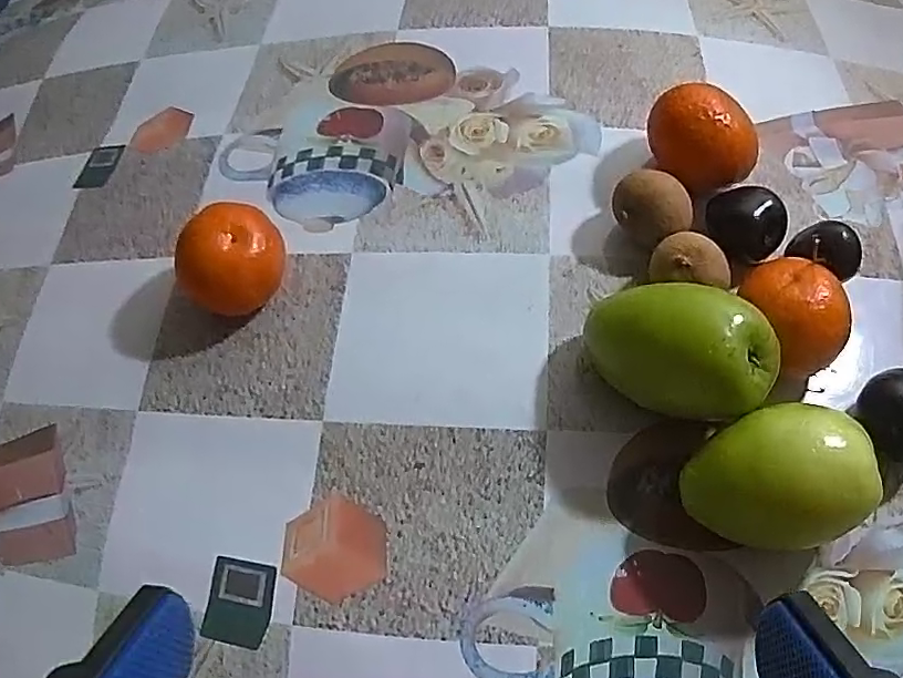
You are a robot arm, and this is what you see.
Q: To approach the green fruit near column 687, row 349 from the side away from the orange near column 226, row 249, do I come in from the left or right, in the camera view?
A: Right.
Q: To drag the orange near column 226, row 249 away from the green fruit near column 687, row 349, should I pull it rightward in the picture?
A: No.
